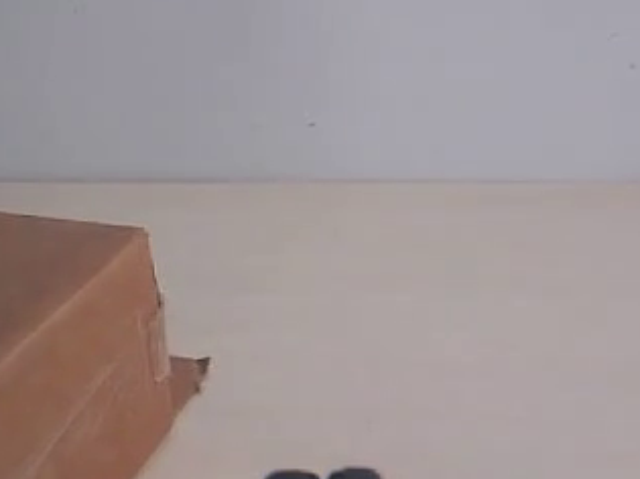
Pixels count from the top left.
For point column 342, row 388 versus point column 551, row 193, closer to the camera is point column 342, row 388.
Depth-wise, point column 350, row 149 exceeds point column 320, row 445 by 10.4 inches.
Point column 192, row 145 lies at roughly 29.4 inches from the camera.
